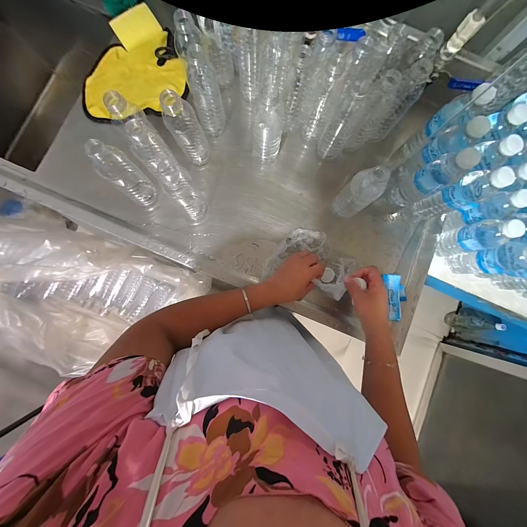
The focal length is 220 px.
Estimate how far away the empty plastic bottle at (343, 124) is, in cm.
47.0
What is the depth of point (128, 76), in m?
0.52
